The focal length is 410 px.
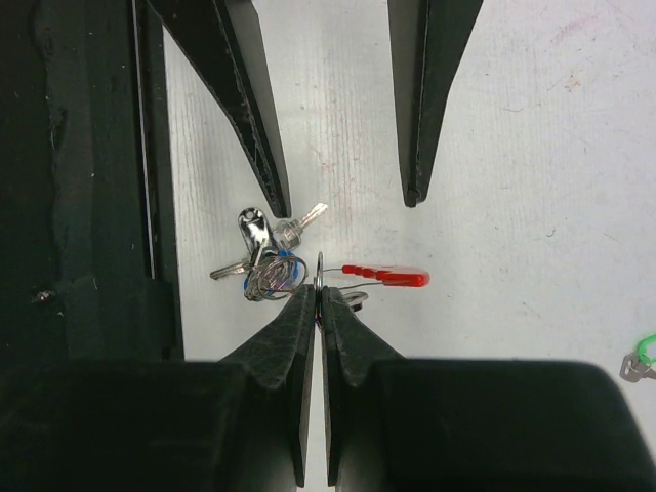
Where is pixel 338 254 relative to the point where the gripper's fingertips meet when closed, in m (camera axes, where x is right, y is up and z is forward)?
(0.014, 0.010, 0.185)

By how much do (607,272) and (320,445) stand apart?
29.5cm

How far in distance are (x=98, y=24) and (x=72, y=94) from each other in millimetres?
60

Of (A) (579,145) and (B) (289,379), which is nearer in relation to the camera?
(B) (289,379)

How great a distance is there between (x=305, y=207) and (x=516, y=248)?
7.33 inches

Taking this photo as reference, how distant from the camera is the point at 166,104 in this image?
325mm

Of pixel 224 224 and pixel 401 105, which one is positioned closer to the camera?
pixel 401 105

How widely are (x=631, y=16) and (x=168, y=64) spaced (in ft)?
1.343

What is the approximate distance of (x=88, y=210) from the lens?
0.314 meters

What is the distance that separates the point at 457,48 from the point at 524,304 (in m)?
0.304

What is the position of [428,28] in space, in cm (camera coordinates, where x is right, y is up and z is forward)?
(2.5, 5.3, 9.7)

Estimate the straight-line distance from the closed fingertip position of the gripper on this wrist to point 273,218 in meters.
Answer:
0.188

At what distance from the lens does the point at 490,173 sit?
348 millimetres

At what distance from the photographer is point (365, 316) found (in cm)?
33.7

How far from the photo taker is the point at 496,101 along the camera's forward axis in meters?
0.348

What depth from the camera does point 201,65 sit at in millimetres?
100

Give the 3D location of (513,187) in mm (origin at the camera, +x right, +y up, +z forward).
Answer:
(163, 50, 350)

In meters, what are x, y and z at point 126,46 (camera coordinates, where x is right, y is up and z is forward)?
(-0.159, 0.158, 0.319)

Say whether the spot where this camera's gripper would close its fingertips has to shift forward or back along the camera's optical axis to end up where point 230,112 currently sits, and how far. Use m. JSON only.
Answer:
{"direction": "back", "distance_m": 0.040}

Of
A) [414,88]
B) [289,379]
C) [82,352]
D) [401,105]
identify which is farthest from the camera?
[82,352]

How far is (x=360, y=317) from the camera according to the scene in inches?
13.24

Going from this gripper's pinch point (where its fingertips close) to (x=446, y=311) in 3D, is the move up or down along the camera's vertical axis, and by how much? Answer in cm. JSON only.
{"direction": "down", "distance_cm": 3.8}

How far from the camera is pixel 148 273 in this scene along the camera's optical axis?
12.62 inches

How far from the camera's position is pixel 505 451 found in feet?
0.096

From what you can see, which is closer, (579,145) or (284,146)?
(284,146)

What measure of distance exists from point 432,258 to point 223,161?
190 millimetres

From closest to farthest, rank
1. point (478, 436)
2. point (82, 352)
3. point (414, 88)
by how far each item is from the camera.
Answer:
1. point (478, 436)
2. point (414, 88)
3. point (82, 352)
